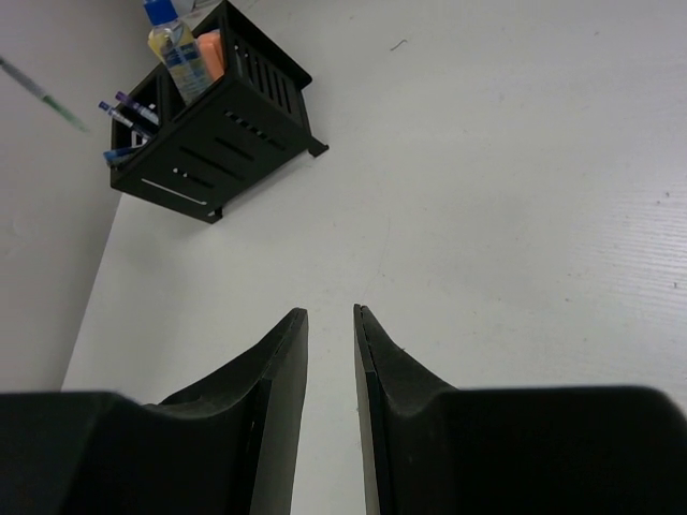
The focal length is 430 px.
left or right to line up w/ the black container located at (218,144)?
Left

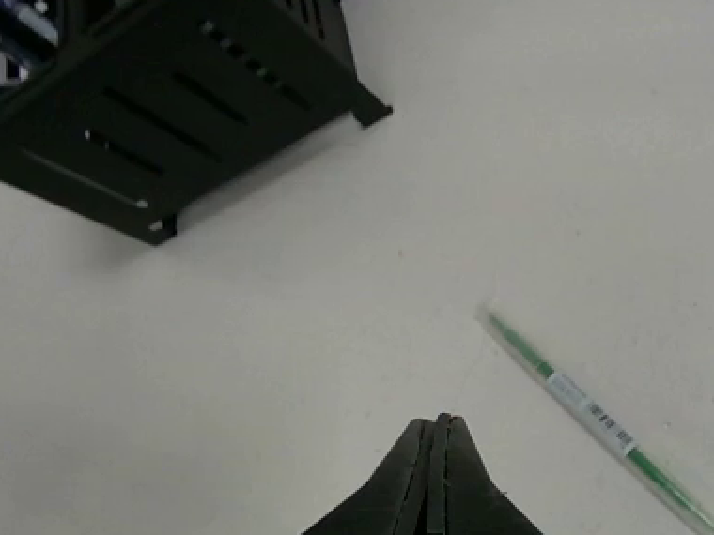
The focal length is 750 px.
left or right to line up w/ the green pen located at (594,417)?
Right

